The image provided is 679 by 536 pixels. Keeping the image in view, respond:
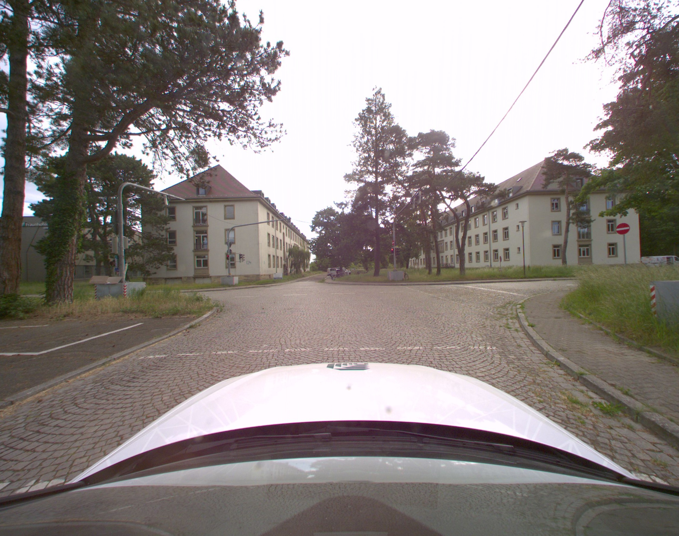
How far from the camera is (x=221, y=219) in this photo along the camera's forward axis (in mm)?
36437

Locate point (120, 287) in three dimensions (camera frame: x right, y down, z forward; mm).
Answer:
(-11025, 1014, 12527)

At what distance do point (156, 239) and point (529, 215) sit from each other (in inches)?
2081

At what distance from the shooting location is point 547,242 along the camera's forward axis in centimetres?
3768

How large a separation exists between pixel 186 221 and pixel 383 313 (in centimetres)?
3765

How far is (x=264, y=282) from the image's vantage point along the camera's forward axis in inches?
1331

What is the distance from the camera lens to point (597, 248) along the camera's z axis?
37883 millimetres

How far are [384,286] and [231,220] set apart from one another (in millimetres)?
26502

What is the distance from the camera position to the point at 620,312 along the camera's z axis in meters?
4.88

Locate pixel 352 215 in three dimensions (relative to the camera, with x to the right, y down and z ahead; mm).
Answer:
(981, -5907, 29758)

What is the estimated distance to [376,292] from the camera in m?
15.6

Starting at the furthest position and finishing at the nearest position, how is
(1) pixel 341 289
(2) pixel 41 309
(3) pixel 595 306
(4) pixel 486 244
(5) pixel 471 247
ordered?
(5) pixel 471 247
(4) pixel 486 244
(1) pixel 341 289
(2) pixel 41 309
(3) pixel 595 306

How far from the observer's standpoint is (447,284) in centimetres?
2222

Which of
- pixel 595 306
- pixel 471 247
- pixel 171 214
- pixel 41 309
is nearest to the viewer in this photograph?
pixel 595 306

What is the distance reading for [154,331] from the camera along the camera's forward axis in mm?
6640

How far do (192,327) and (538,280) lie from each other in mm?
26168

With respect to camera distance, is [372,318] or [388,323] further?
[372,318]

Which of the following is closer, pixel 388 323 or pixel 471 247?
pixel 388 323

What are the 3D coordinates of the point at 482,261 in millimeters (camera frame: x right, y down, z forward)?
(27482, -1060, 50592)

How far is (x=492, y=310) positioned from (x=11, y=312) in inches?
635

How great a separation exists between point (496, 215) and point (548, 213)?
872cm

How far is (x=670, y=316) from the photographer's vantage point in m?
4.16

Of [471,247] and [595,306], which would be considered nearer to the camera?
[595,306]
